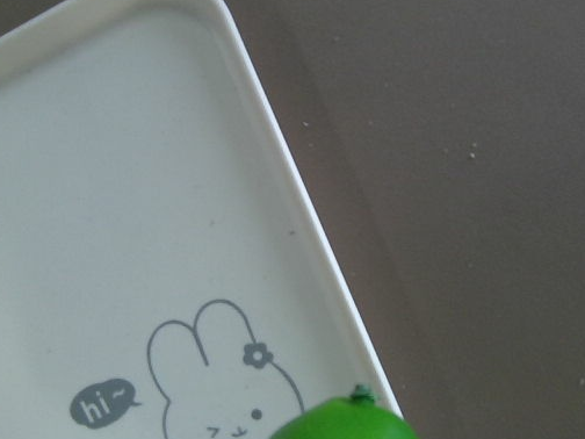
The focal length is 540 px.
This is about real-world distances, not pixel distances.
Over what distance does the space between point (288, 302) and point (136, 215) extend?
0.213ft

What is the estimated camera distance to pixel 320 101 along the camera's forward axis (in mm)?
189

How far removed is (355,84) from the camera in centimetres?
18.8

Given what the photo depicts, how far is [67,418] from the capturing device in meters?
0.20

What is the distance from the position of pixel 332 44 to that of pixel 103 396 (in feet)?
0.50

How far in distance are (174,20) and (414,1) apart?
3.38 inches

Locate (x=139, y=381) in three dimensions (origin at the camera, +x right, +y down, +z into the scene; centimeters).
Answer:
(-5.6, 5.9, 19.3)

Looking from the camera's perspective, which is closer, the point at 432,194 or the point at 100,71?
the point at 432,194

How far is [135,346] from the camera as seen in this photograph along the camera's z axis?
19.4cm

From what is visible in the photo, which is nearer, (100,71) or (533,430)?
(533,430)

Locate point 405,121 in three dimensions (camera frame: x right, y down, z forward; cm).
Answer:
(3.8, -3.3, 18.4)

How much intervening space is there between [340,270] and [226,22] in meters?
0.10

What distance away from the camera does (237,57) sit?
0.19 metres

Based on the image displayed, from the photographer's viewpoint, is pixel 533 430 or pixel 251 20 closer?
pixel 533 430

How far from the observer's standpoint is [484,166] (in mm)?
179

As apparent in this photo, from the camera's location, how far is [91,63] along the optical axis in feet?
0.67

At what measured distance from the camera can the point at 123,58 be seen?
20.2 cm

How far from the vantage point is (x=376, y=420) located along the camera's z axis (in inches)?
4.74

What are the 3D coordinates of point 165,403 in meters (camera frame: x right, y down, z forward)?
(-0.046, 0.066, 0.190)

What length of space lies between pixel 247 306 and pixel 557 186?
11.0cm

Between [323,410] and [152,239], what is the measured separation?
0.324 feet
